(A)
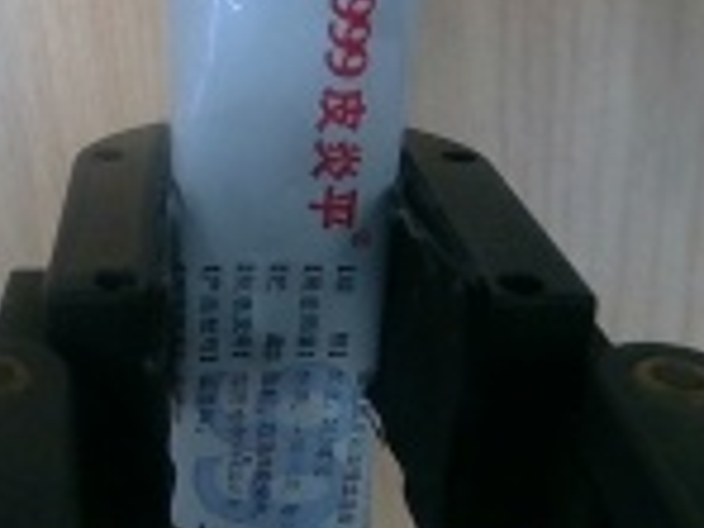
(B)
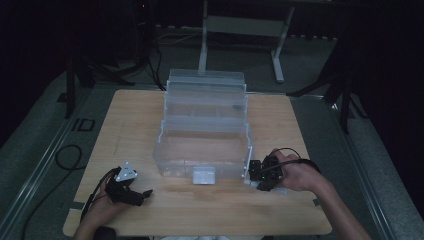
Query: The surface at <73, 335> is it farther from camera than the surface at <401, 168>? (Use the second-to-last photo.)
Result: No
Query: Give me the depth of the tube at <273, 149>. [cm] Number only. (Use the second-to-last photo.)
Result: 8.7
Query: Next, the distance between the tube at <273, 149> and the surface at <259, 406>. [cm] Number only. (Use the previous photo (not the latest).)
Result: 2.4
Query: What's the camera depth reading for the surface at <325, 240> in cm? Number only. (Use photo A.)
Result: 9.1
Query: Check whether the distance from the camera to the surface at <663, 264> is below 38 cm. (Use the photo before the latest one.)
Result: Yes
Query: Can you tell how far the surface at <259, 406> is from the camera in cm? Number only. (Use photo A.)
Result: 9.5
